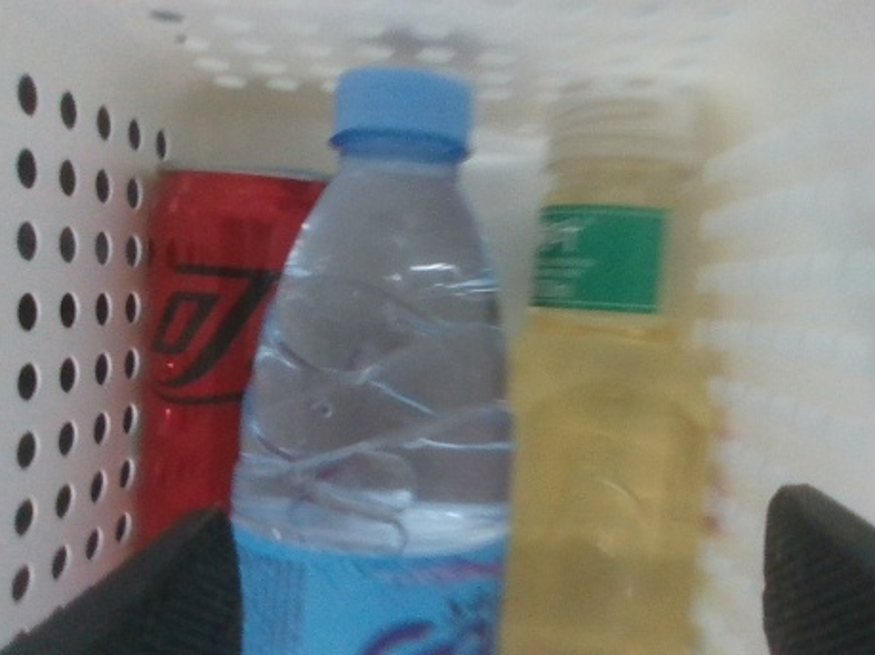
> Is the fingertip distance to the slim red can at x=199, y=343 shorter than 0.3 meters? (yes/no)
Yes.
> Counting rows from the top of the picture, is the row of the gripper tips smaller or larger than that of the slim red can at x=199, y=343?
Larger.
